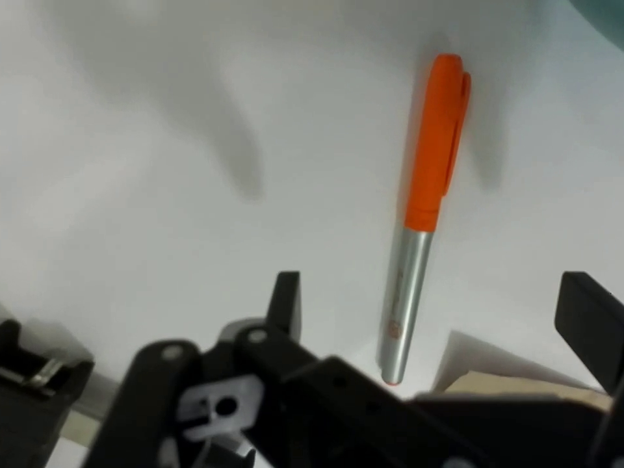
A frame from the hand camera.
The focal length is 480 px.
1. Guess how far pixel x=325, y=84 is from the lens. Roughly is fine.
~17 cm
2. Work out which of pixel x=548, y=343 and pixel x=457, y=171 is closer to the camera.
pixel x=457, y=171
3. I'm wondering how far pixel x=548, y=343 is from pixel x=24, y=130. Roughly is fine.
~24 cm
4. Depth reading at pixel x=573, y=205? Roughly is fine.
~19 cm
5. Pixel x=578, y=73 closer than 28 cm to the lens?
yes
